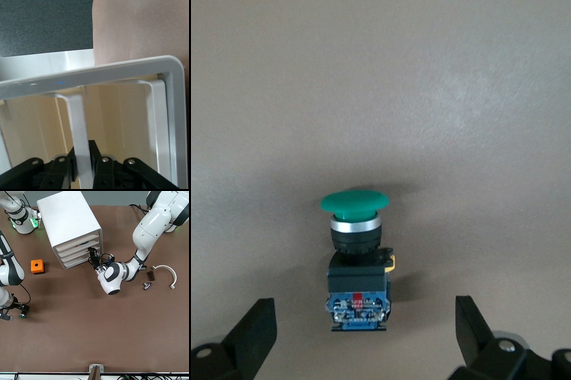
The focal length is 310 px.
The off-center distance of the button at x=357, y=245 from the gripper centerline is 0.6 centimetres left.
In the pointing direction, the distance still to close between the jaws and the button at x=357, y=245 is 1.6 centimetres.
